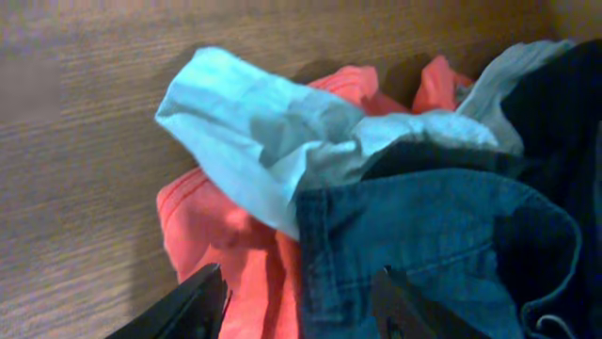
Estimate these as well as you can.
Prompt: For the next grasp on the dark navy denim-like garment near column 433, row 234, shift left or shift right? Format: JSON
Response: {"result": "right"}

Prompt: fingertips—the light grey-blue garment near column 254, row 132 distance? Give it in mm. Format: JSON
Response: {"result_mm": 89}

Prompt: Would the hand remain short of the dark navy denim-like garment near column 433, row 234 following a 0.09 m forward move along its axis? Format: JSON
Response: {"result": false}

